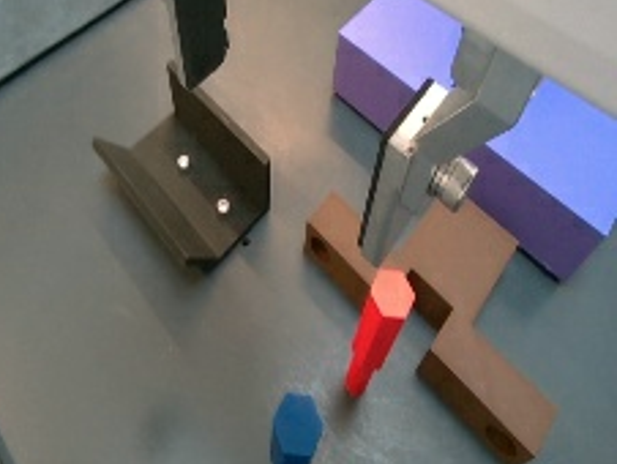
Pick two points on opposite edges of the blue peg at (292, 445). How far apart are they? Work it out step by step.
Real size ≈ 1.9 cm
Edges: (272, 442), (315, 449)
Size in the image = sqrt((315 - 272)^2 + (449 - 442)^2) = 44 px
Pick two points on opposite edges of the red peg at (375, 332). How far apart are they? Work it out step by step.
Real size ≈ 2.0 cm
Edges: (358, 327), (394, 339)
Size in the image = sqrt((394 - 358)^2 + (339 - 327)^2) = 38 px
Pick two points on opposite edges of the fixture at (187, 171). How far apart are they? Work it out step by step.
Real size ≈ 11.9 cm
Edges: (151, 132), (245, 234)
Size in the image = sqrt((245 - 151)^2 + (234 - 132)^2) = 139 px
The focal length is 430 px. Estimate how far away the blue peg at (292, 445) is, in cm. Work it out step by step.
Distance from the camera = focal length * real size / size in the image = 430 * 1.9 / 44 = 18.6 cm
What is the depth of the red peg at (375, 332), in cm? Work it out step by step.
Distance from the camera = focal length * real size / size in the image = 430 * 2.0 / 38 = 22.6 cm
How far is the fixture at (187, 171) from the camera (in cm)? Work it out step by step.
Distance from the camera = focal length * real size / size in the image = 430 * 11.9 / 139 = 36.8 cm
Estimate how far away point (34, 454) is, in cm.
27.6
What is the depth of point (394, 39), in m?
0.368
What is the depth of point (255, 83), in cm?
42.4
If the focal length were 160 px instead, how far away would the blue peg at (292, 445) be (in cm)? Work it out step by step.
Distance from the camera = focal length * real size / size in the image = 160 * 1.9 / 44 = 6.9 cm
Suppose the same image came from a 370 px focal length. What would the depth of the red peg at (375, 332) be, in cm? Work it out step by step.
Distance from the camera = focal length * real size / size in the image = 370 * 2.0 / 38 = 19.5 cm
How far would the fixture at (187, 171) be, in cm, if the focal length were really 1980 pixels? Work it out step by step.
Distance from the camera = focal length * real size / size in the image = 1980 * 11.9 / 139 = 169.5 cm
